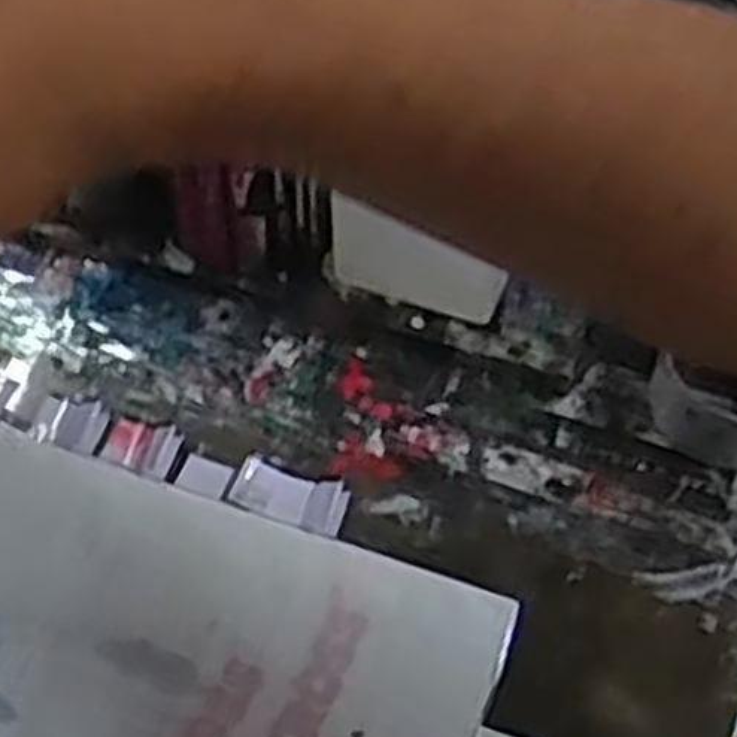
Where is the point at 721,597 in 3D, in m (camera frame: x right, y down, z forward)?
(0.173, 0.112, 0.598)

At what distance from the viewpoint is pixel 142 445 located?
639 millimetres

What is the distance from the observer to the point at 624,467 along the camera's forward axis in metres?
0.637

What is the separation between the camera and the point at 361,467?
0.632 m

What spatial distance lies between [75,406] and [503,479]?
0.780 ft

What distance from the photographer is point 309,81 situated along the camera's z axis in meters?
0.206

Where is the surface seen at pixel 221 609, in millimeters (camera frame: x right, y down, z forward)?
(-73, 119, 588)

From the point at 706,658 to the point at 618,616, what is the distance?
4.5 centimetres

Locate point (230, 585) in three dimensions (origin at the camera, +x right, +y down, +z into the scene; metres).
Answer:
(-0.069, 0.108, 0.594)

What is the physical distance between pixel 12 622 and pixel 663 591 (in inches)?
12.65

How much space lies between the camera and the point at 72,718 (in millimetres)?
550

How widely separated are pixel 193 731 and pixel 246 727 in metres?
0.025

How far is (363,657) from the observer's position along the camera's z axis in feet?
1.891

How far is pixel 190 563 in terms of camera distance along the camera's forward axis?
599 mm

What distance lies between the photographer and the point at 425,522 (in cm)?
61.7

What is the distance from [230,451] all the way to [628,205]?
399 millimetres

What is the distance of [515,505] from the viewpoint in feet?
2.047

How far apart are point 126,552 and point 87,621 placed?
0.040 meters
